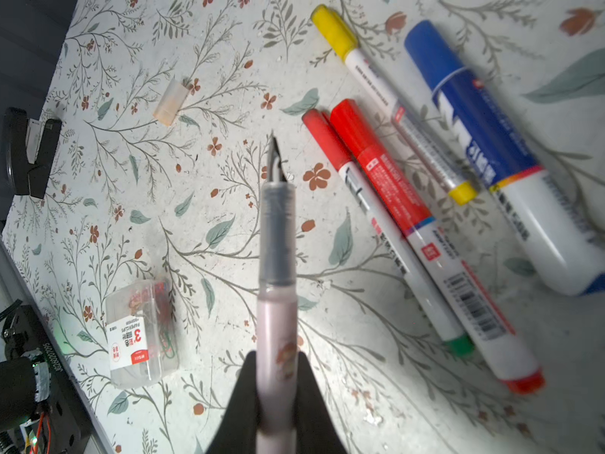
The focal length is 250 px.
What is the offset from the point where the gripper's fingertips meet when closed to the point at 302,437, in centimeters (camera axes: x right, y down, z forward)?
(1.0, -0.2, -3.4)

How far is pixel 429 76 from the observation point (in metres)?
0.130

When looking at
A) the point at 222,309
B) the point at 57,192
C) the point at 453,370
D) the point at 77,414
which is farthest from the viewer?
the point at 57,192

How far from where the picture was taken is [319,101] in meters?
0.166

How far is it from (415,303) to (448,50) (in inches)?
4.54

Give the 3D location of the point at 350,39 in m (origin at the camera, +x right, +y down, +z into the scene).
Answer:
(0.028, -0.104, 0.152)

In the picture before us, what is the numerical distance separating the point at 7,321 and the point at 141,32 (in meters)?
0.380

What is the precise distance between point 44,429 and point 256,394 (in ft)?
1.126

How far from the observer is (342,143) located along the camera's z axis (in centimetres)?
14.9

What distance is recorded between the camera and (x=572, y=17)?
0.122 m

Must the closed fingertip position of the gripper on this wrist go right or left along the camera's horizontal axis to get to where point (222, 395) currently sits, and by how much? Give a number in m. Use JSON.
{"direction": "left", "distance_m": 0.046}

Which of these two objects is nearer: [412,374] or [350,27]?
[412,374]

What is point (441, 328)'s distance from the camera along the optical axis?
0.399 feet

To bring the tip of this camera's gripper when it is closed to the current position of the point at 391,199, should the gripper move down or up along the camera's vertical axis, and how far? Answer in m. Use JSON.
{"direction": "up", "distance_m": 0.062}

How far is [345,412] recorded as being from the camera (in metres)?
0.142

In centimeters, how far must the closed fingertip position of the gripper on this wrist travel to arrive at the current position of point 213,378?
11.2

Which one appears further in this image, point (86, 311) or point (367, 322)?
point (86, 311)

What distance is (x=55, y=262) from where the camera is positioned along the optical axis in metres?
0.283

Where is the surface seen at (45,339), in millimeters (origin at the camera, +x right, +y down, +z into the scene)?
(-302, 123, 271)

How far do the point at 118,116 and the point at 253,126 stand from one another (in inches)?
7.28

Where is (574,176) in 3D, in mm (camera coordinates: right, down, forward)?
(114, -20, 119)

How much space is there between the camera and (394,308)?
0.138m

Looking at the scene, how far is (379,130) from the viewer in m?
0.150

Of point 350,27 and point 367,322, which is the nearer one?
point 367,322

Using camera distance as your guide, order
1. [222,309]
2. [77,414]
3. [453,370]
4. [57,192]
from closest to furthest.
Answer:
[453,370]
[222,309]
[77,414]
[57,192]

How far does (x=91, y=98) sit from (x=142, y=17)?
0.112 metres

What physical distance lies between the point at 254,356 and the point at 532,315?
0.119 metres
